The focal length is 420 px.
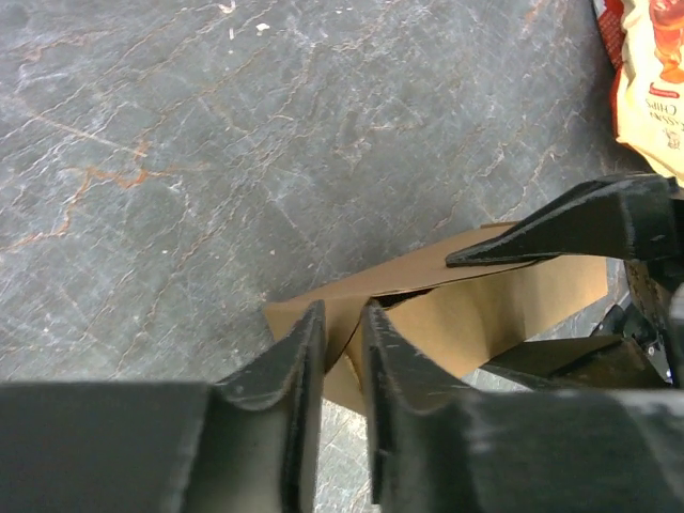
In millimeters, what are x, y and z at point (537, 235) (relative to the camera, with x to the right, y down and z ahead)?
(73, -8, 161)

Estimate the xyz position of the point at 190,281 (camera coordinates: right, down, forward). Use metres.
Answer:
(-0.092, 0.014, 0.243)

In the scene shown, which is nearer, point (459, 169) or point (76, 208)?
point (76, 208)

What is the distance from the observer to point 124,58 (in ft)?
0.80

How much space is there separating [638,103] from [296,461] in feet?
1.57

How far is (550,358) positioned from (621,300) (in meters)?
0.27

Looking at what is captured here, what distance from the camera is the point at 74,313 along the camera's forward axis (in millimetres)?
216

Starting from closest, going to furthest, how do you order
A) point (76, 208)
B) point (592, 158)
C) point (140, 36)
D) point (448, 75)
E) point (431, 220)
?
point (76, 208)
point (140, 36)
point (431, 220)
point (448, 75)
point (592, 158)

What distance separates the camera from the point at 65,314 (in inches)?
8.45

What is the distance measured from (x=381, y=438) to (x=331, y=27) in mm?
308

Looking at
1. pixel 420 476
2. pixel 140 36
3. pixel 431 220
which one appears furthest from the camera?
pixel 431 220

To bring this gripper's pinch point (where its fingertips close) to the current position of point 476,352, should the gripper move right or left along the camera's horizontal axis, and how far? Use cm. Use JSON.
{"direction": "right", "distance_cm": 6.2}

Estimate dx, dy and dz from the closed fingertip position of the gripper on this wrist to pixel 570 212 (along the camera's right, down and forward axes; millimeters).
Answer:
(77, -35, -8)

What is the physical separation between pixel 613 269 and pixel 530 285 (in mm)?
249

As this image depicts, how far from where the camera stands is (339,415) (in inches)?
10.55

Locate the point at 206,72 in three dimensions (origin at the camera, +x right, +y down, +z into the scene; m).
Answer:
(-0.090, -0.118, 0.264)

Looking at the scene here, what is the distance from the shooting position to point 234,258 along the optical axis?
0.837ft

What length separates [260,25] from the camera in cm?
28.5

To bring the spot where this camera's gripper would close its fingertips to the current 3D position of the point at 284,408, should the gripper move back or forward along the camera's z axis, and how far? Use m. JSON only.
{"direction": "back", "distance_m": 0.087}

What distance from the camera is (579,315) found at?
375mm

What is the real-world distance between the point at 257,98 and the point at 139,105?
72mm

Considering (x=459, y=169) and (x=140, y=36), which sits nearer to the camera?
(x=140, y=36)

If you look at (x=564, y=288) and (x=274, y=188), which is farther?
(x=274, y=188)

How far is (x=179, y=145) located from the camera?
0.25 metres

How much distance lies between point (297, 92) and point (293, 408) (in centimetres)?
26.2

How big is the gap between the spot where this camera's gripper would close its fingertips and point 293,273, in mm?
125

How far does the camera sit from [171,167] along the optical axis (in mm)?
247
